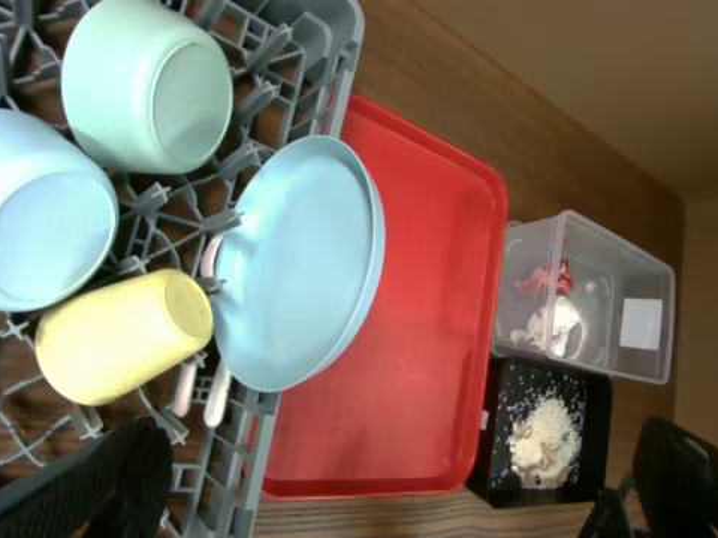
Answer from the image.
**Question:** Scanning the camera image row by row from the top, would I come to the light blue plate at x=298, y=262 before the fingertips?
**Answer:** Yes.

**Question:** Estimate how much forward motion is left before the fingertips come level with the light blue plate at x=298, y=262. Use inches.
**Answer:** 10.3 in.

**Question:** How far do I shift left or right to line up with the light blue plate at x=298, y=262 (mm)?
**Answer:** Around 79 mm left.

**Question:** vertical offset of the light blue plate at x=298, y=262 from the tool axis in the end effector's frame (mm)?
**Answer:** It's 83 mm down in the gripper's frame.

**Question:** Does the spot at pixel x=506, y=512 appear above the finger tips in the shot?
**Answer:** No.

